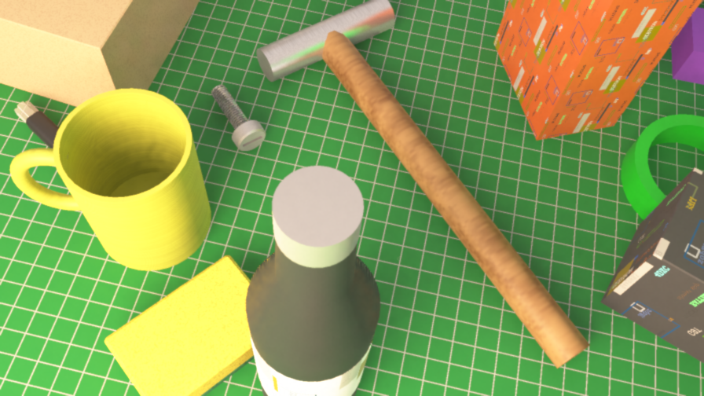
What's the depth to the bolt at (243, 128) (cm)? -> about 48.8cm
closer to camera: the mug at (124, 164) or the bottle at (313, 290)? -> the bottle
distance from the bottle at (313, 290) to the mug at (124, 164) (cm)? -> about 26.0cm
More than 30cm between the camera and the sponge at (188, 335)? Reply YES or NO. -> YES
